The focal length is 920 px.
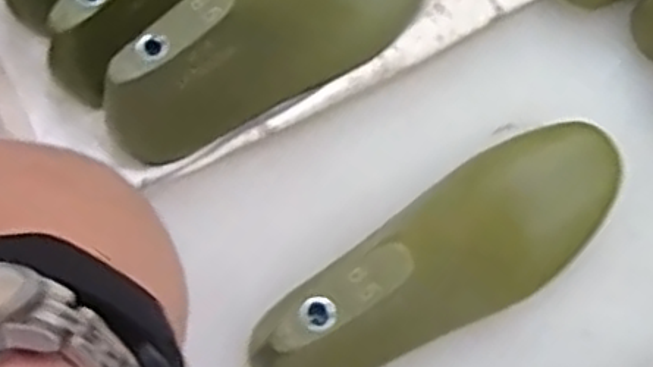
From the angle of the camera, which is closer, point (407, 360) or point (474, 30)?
point (407, 360)

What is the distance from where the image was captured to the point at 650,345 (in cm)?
53.9

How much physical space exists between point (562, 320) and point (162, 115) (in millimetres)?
258

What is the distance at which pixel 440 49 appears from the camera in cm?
58.0

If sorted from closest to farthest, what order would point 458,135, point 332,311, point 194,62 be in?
point 332,311 < point 194,62 < point 458,135

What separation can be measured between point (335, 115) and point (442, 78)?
0.073 m

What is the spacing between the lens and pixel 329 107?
556 mm

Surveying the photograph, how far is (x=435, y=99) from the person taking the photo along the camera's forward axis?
1.866 ft

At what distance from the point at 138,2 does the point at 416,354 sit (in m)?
0.256

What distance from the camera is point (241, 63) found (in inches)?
20.45

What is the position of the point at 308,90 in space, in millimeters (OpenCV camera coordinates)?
(-11, -57, 556)

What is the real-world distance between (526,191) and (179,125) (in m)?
0.198

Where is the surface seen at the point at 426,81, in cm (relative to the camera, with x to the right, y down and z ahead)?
(6.2, -6.4, 57.2)

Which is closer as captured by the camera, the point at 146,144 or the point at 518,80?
the point at 146,144

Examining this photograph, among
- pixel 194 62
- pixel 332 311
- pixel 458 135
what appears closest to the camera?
pixel 332 311

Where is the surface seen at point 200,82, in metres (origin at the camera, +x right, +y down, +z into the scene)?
(-0.071, -0.056, 0.510)

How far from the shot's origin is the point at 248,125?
21.52 inches

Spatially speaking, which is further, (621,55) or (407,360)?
(621,55)

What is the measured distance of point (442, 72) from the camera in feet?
1.886

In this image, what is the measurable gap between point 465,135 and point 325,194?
3.77 inches

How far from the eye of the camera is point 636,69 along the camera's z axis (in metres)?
0.595

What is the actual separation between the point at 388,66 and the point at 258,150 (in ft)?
0.320

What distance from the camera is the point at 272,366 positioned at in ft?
1.488
